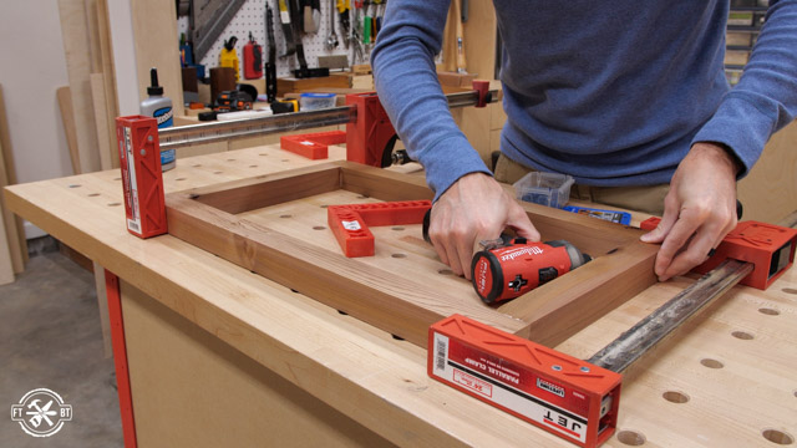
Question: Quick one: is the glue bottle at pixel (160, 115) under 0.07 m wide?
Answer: Yes

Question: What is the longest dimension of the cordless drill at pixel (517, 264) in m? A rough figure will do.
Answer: 0.2 m

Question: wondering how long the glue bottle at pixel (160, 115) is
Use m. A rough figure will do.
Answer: 0.2 m

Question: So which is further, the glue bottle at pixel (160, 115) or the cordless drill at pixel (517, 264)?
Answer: The glue bottle

